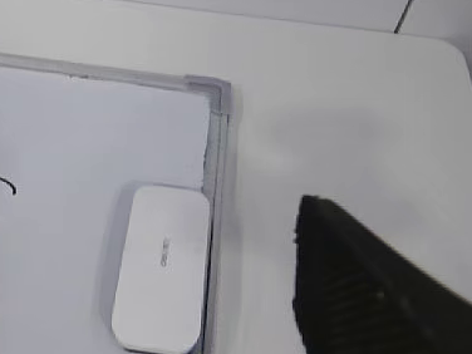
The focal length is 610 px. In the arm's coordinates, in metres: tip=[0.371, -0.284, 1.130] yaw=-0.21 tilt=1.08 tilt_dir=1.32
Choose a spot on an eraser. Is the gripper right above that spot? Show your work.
Eraser: at (162, 268)
Spot straight below the gripper: below the image
Gap right in the image: about 0.046 m
Gap up in the image: about 0.125 m
Image right, in the arm's axes = (cos(yaw), sin(yaw)) = (cos(-0.21), sin(-0.21)) = (0.978, -0.208)
Image up, in the arm's axes = (-sin(yaw), cos(yaw)) = (0.208, 0.978)
Move = gap right * image right + gap up * image up = 0.046 * (0.978, -0.208) + 0.125 * (0.208, 0.978) = (0.071, 0.113) m
Target = tip + move = (0.371, -0.284) + (0.071, 0.113) = (0.442, -0.171) m
Distance to move = sqrt(0.071^2 + 0.113^2) = 0.133 m
Lined up (within 0.02 m)? 0.133 >= 0.02, so no
